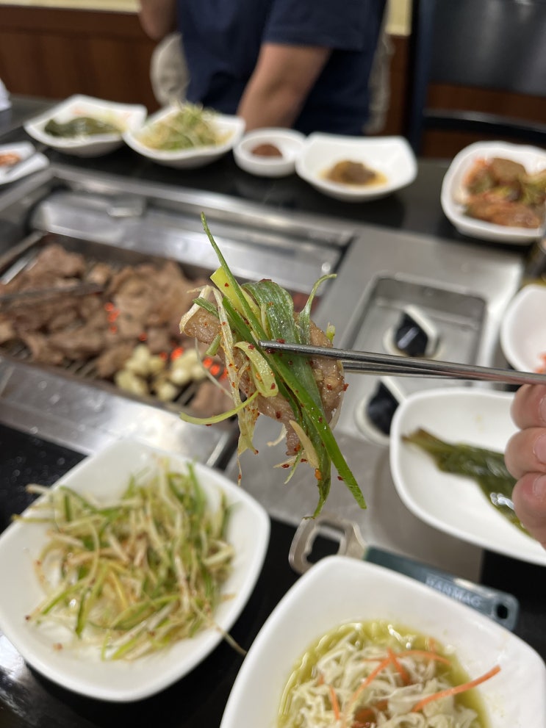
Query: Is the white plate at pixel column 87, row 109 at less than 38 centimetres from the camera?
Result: no
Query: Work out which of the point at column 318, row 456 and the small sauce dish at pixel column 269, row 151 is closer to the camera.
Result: point at column 318, row 456
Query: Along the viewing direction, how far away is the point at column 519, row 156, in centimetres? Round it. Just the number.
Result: 78
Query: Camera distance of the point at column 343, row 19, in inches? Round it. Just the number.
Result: 31
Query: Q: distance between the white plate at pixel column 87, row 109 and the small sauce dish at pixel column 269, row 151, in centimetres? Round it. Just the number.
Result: 29
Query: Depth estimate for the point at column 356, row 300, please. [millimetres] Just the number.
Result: 631
